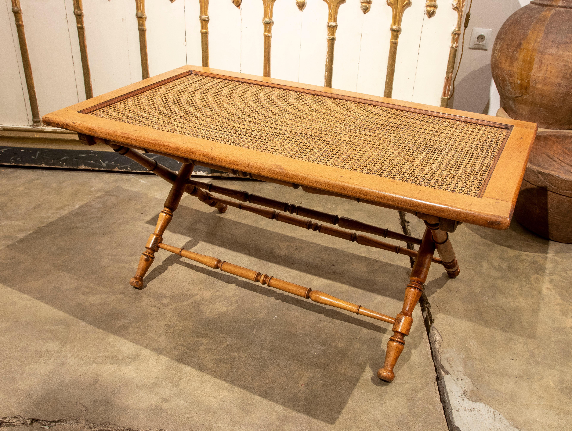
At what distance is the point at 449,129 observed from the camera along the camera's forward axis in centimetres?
168

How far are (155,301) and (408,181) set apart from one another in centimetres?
123

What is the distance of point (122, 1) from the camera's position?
2.68 metres

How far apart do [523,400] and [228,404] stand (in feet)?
3.35

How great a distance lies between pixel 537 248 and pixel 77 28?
9.48 feet

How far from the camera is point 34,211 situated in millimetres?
2559

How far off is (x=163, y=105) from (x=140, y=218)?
941 mm

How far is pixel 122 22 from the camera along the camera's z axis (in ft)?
8.96

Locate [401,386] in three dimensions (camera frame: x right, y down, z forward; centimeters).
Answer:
(41, 61, 164)

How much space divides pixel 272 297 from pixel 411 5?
1.75m

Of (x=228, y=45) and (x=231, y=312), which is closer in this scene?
(x=231, y=312)

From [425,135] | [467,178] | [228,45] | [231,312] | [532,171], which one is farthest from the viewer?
[228,45]

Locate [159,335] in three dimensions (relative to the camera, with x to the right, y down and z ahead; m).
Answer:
(-0.50, 0.47, 1.81)

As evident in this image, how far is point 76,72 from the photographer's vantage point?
9.33ft

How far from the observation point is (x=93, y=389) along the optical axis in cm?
156

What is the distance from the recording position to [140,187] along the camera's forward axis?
291 centimetres

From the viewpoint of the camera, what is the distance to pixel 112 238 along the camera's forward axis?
238cm

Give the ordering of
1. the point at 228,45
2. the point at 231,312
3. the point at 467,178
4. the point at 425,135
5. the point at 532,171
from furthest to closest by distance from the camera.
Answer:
the point at 228,45 → the point at 532,171 → the point at 231,312 → the point at 425,135 → the point at 467,178

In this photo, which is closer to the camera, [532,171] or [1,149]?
[532,171]

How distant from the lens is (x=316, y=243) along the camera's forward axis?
2436 mm

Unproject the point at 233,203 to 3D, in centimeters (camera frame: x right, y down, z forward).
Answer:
(-27, -6, 233)

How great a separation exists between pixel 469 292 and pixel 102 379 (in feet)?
5.18

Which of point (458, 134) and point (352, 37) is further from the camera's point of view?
point (352, 37)
